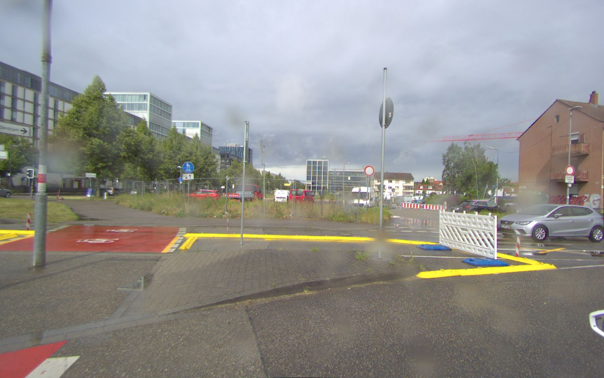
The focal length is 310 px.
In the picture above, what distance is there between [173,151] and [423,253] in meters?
57.9

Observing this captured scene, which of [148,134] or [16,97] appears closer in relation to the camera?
[148,134]

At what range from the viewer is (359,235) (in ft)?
33.9

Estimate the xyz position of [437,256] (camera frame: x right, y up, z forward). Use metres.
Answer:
(3.74, -1.75, 8.70)

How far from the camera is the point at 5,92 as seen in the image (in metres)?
74.5

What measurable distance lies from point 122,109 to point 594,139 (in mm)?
54588

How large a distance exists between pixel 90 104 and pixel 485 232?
42.6 meters

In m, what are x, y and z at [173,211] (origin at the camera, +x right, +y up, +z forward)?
(-6.65, -1.01, 15.76)

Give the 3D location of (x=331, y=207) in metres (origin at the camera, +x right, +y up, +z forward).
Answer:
(1.48, -0.84, 16.84)

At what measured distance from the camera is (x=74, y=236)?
813 cm

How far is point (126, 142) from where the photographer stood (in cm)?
3792

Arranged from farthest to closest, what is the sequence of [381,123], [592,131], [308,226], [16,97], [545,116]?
[16,97], [545,116], [592,131], [308,226], [381,123]

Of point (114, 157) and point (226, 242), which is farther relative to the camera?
point (114, 157)

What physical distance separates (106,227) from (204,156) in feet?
198

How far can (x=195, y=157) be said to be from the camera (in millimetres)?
60140

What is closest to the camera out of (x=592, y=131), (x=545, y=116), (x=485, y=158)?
(x=592, y=131)

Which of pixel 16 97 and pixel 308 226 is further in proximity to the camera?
pixel 16 97

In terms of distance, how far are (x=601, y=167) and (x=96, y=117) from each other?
56.0 meters

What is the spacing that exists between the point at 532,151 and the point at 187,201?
42.0m

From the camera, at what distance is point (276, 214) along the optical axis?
15892mm

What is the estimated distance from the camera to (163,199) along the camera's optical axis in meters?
18.6

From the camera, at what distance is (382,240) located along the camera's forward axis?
10153mm

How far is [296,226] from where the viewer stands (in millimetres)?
13186
